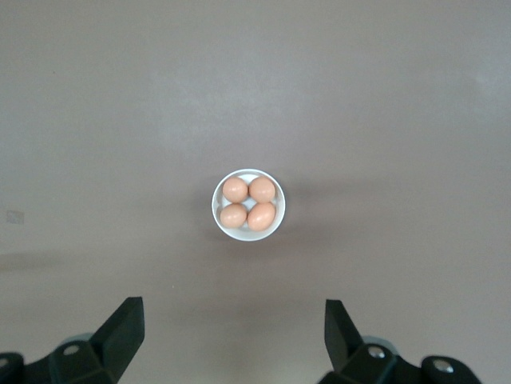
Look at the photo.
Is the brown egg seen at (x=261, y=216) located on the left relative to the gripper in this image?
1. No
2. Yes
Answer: 1
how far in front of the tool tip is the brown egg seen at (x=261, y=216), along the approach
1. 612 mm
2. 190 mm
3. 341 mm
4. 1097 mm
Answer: 3
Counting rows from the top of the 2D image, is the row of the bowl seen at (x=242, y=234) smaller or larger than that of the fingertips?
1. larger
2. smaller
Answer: 2
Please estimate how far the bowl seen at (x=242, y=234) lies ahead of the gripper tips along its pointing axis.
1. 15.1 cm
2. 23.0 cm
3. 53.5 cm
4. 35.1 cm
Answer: 4
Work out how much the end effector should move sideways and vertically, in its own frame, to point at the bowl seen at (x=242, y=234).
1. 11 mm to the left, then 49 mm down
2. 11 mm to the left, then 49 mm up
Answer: 1
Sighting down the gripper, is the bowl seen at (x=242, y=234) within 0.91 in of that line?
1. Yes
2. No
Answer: 2
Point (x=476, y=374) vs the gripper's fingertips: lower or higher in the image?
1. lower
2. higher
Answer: 1
